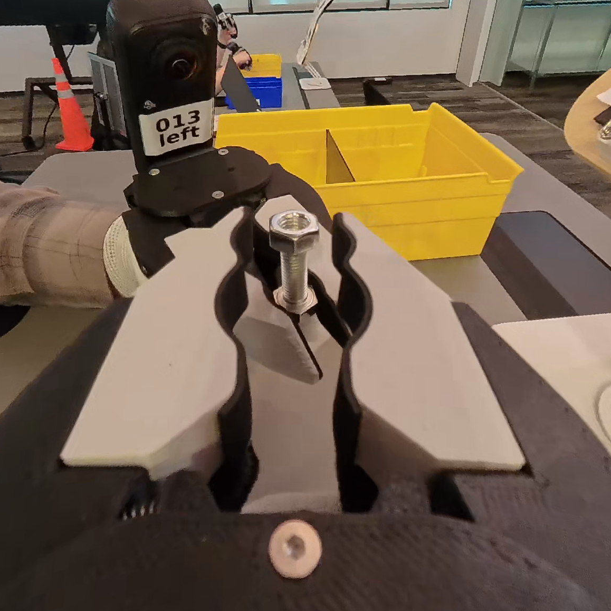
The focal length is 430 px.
Question: Tell me: the surface at (x=584, y=610) or the surface at (x=215, y=343), which is nearer the camera? Use a full sentence.
Answer: Out of the surface at (x=584, y=610) and the surface at (x=215, y=343), closest to the camera is the surface at (x=584, y=610).

Question: I'm trying to figure out if the surface at (x=303, y=441) or the surface at (x=604, y=547) is closer to the camera. Which? Use a full sentence.
Answer: In the depth comparison of the surface at (x=303, y=441) and the surface at (x=604, y=547), the closer one is the surface at (x=604, y=547).

Question: Need to know the nearer one: the surface at (x=433, y=434) or the surface at (x=423, y=19). Use a full sentence.
Answer: Measured from the camera, the closer of the surface at (x=433, y=434) and the surface at (x=423, y=19) is the surface at (x=433, y=434).

Question: Checking: how far is the surface at (x=420, y=385) from my camera right now? Use inches. Roughly is fine. Use a full sentence.
Answer: In this image, the depth of the surface at (x=420, y=385) is roughly 3 inches.

Question: Using depth, how far is the surface at (x=604, y=547) from the surface at (x=303, y=441)? Use inches. Roughly is fine. Use a full sentence.
Answer: Between the surface at (x=604, y=547) and the surface at (x=303, y=441), the distance is 10 inches.

